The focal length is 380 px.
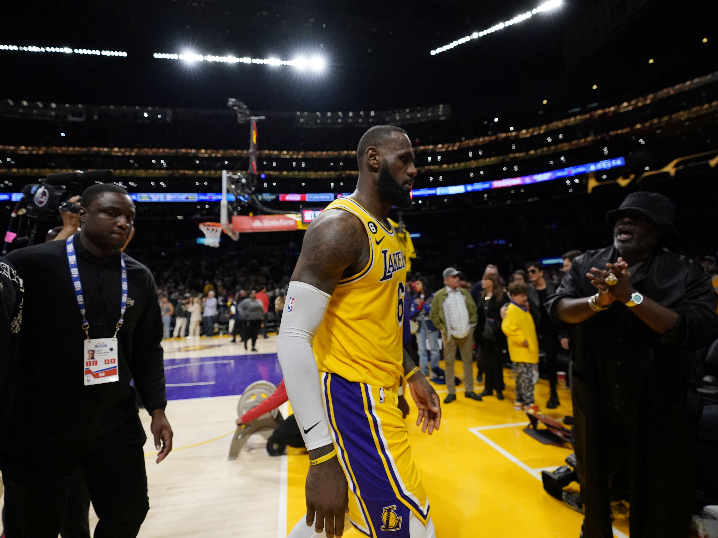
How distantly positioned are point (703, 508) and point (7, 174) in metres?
36.5

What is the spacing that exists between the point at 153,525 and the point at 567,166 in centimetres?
2950

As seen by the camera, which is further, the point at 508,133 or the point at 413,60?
the point at 508,133

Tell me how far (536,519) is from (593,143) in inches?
1124

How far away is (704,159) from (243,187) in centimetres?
2314

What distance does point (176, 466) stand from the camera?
4209mm

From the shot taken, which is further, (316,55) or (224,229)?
(316,55)

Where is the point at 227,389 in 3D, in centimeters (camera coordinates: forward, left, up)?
(746, 257, -237)

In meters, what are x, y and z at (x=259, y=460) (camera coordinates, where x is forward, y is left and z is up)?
(4.26, 1.12, -2.16)

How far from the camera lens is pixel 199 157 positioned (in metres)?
29.1

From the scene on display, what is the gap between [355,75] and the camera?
2281cm

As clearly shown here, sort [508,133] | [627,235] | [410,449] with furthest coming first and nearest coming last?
1. [508,133]
2. [627,235]
3. [410,449]

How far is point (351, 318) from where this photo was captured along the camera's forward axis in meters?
1.53

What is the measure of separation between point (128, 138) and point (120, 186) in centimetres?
3145

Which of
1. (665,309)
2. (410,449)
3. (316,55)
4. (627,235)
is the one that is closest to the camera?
(410,449)

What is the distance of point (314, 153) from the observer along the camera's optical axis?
99.6 ft

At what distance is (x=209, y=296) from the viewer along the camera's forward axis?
15.7m

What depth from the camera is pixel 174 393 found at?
23.7 ft

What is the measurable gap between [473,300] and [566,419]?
2687mm

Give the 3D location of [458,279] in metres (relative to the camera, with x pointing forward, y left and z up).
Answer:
(6.31, -1.68, -0.19)

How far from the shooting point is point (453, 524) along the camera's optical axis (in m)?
2.96

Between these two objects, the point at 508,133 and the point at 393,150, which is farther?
the point at 508,133

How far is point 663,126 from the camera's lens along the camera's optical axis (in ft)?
71.7
